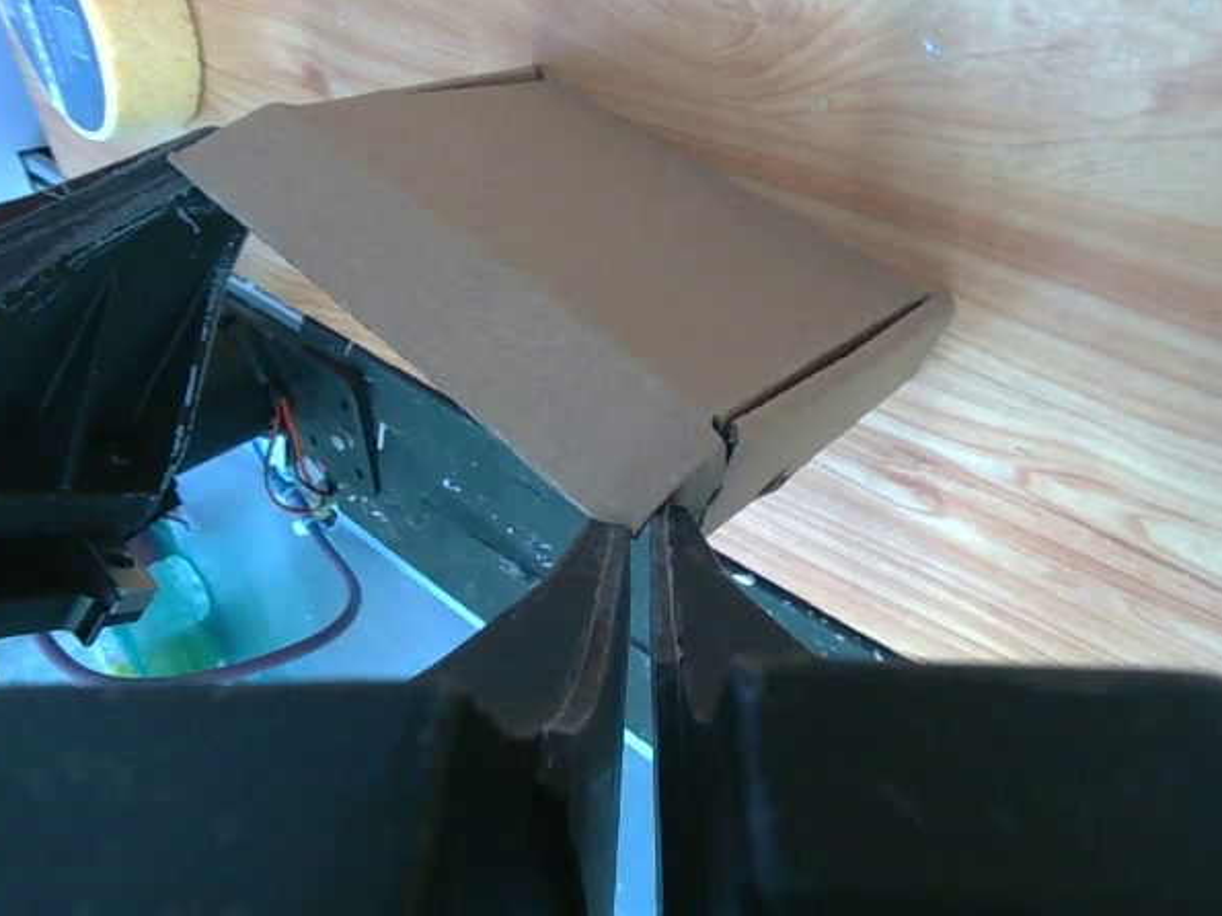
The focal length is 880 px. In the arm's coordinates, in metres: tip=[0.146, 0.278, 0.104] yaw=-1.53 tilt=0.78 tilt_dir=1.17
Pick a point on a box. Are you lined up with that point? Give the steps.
Box: pixel (668, 339)
Spot straight below the gripper: (881, 331)
Error right in the image: about -0.005 m
Error up in the image: about 0.024 m
Image right, in the arm's axes = (cos(yaw), sin(yaw)) = (cos(-1.53), sin(-1.53)) = (0.041, -0.999)
Image up, in the arm's axes = (-sin(yaw), cos(yaw)) = (0.999, 0.041)
Move = error right * image right + error up * image up = -0.005 * (0.041, -0.999) + 0.024 * (0.999, 0.041) = (0.024, 0.006) m
New position = tip + move = (0.146, 0.278) + (0.024, 0.006) = (0.170, 0.284) m
Distance to move = sqrt(0.024^2 + 0.006^2) = 0.025 m
Lined up (within 0.02 m)? 0.025 >= 0.02, so no
